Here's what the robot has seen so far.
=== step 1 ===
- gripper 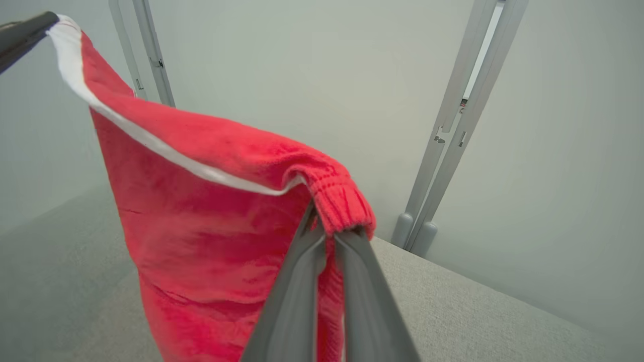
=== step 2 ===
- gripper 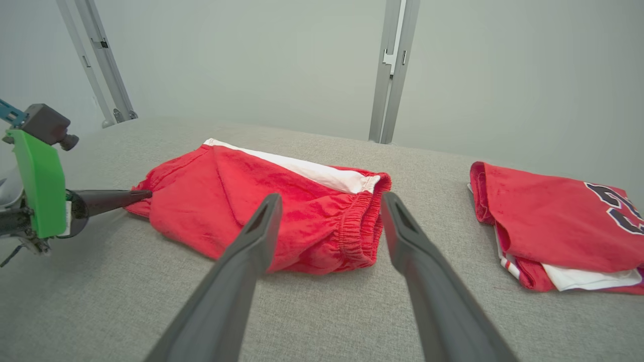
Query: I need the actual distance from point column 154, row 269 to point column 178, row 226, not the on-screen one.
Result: roughly 1.8 inches
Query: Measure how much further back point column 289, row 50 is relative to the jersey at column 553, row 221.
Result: roughly 17.8 inches
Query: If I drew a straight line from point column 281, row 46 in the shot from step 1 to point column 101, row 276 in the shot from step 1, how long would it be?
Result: roughly 23.9 inches
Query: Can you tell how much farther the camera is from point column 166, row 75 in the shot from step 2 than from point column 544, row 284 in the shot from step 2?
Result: roughly 25.8 inches
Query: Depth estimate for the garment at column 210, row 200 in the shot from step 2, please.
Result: roughly 11.3 inches
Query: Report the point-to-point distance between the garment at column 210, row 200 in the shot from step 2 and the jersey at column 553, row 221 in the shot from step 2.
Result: roughly 15.3 inches
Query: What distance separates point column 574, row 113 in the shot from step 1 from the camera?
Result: roughly 16.3 inches
